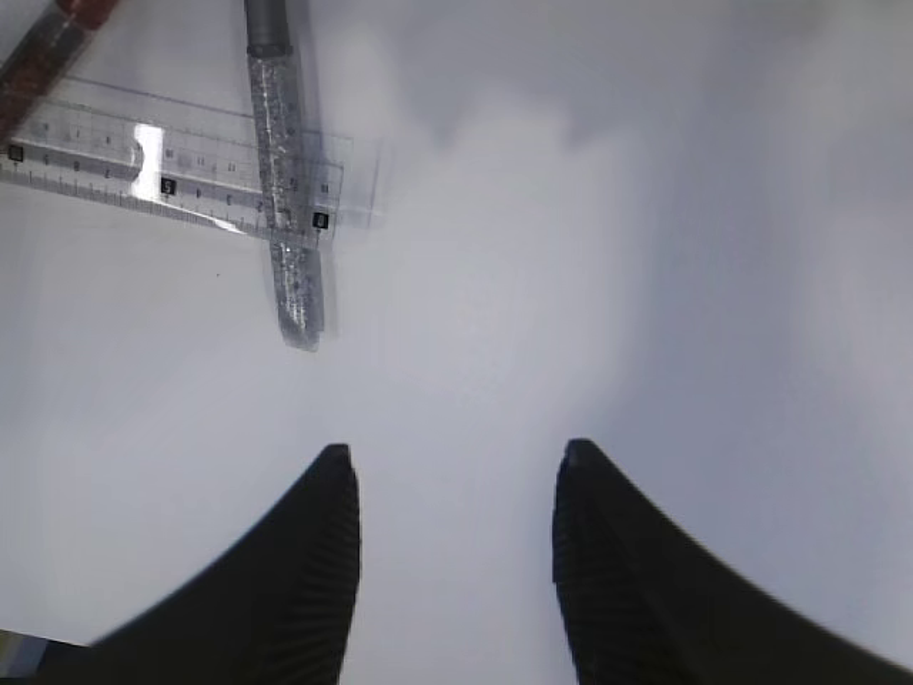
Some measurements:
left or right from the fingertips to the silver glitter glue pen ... Left.
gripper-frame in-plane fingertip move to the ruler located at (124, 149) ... 10.7 cm left; 2.6 cm up.
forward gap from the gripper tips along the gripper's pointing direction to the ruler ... 14.1 cm.
